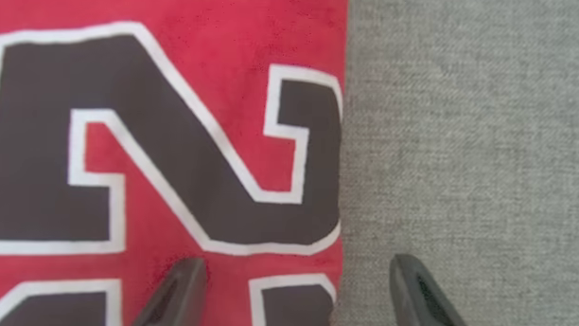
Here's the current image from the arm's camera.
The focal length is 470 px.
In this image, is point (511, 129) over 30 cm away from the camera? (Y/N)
N
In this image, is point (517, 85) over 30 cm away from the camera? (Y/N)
N
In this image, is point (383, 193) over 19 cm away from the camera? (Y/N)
N
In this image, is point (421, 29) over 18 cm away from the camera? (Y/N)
N
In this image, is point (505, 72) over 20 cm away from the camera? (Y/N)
N
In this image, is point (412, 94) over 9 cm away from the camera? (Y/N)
Y
